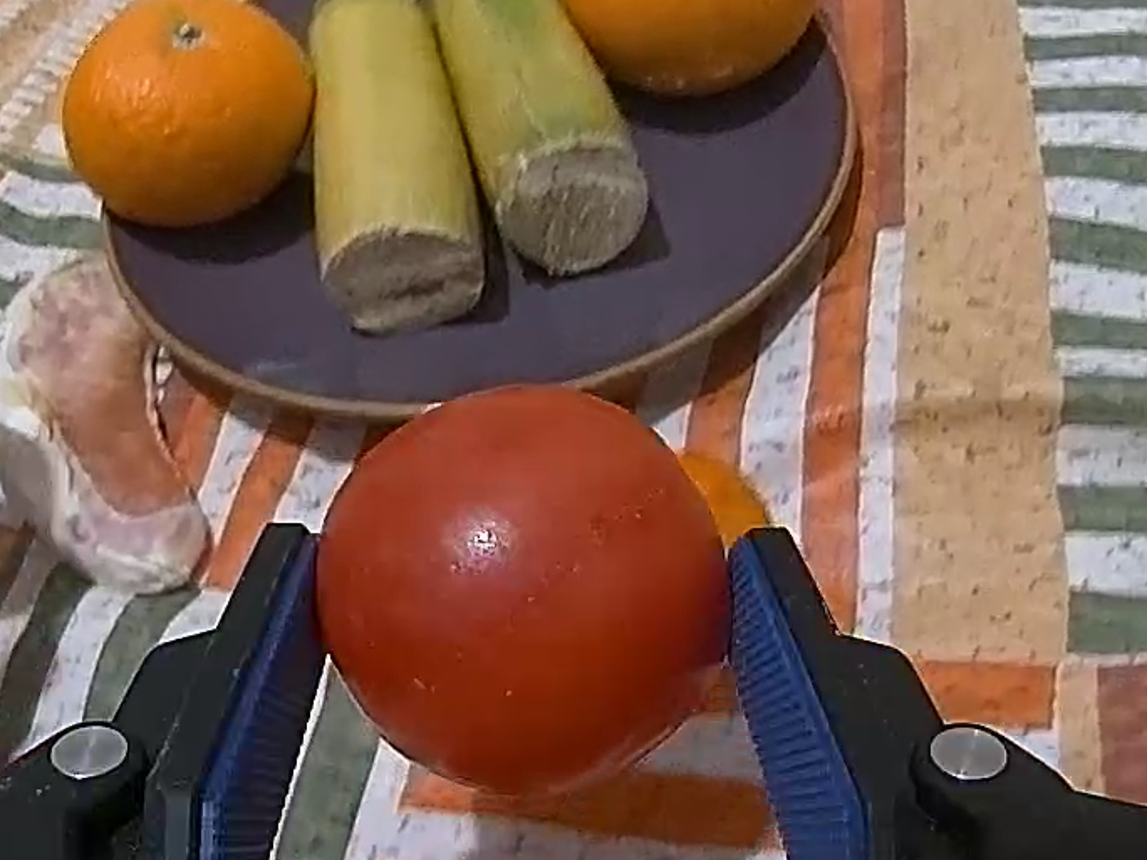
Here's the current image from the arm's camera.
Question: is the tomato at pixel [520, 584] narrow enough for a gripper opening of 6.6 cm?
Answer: Yes.

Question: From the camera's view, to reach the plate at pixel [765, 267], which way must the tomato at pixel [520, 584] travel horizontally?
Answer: Right.

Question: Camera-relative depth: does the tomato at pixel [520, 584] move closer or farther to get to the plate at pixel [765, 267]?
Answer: Farther.

